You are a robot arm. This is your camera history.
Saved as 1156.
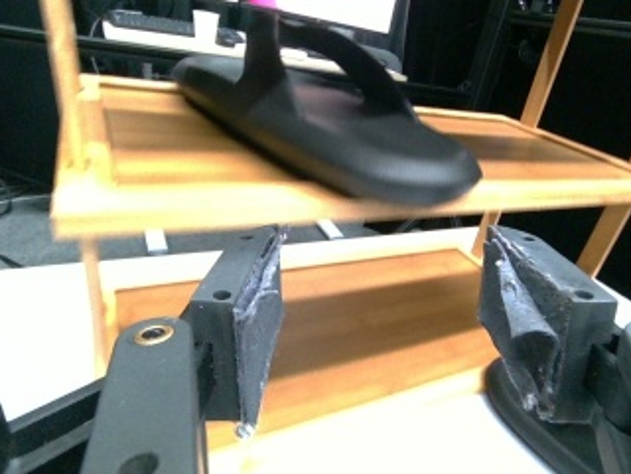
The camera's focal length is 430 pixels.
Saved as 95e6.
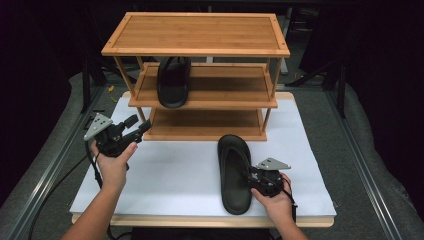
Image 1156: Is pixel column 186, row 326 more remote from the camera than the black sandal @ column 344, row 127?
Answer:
No.
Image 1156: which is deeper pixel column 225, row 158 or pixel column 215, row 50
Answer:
pixel column 215, row 50
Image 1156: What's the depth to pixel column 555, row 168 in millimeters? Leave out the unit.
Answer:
340
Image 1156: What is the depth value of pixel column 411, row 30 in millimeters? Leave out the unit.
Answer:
1415
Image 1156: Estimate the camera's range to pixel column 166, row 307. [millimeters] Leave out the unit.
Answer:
396
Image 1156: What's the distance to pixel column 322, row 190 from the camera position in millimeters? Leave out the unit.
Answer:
202
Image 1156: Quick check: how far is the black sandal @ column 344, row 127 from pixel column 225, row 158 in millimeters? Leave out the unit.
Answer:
69
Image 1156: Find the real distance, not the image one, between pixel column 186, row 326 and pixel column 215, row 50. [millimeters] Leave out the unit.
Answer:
1412
